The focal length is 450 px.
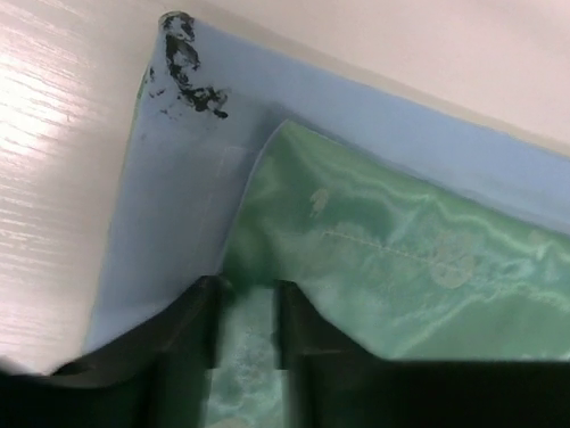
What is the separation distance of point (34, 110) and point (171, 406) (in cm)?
8.5

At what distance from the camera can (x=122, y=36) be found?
0.118 meters

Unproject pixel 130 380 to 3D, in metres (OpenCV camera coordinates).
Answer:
(-0.023, 0.024, 0.063)

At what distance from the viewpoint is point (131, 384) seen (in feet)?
0.198

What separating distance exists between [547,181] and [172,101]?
14.7 centimetres

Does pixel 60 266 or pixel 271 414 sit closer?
pixel 60 266

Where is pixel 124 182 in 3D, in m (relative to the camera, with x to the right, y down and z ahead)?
(-0.047, -0.009, 0.128)

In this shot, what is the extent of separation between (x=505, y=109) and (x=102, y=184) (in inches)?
5.50

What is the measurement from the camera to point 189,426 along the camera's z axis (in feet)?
0.328

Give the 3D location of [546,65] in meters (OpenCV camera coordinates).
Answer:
(0.093, -0.053, 0.165)

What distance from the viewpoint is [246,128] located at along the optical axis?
13.5cm

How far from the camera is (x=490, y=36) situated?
15.5 centimetres

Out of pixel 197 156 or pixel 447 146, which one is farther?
pixel 447 146

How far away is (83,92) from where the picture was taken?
4.66 inches

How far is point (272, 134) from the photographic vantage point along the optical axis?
0.137 metres

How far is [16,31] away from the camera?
0.360ft

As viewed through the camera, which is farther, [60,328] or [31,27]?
[60,328]

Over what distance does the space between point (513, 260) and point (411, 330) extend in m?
0.052

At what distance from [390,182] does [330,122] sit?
0.031 meters

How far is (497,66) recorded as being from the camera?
15.9 cm

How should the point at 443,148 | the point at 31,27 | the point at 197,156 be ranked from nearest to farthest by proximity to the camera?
the point at 31,27, the point at 197,156, the point at 443,148

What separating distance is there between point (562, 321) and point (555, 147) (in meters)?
0.082

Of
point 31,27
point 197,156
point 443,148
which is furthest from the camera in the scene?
point 443,148
